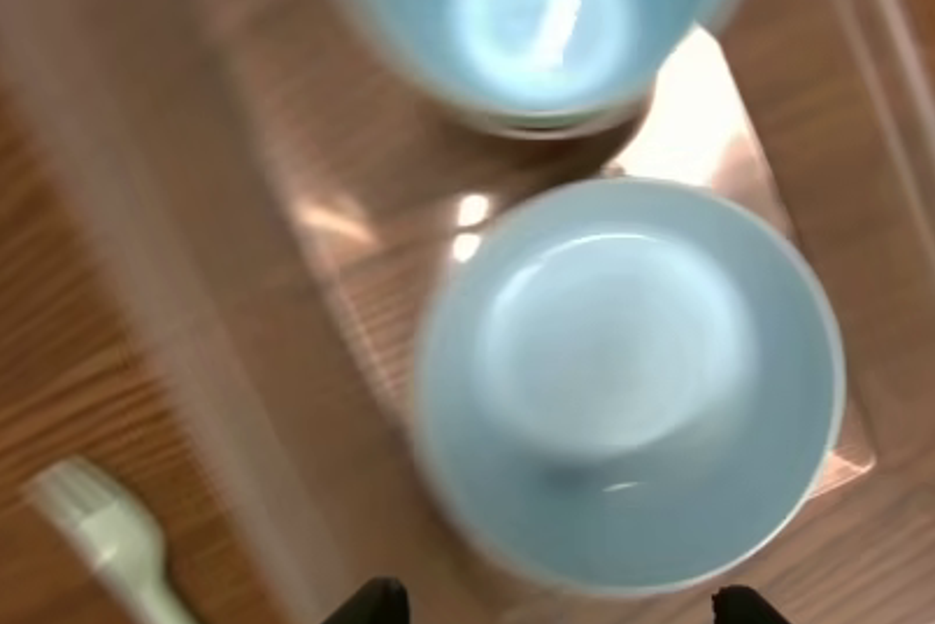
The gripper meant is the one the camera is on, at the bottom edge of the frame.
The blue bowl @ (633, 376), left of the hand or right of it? right
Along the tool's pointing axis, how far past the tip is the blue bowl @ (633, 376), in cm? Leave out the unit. 15.1
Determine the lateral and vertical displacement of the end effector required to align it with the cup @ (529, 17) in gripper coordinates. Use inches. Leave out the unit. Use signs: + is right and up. (-0.4, 2.4)
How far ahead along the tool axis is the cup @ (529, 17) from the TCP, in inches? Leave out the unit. 6.5
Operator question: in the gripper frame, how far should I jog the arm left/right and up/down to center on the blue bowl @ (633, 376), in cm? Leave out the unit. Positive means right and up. (2.3, -4.8)
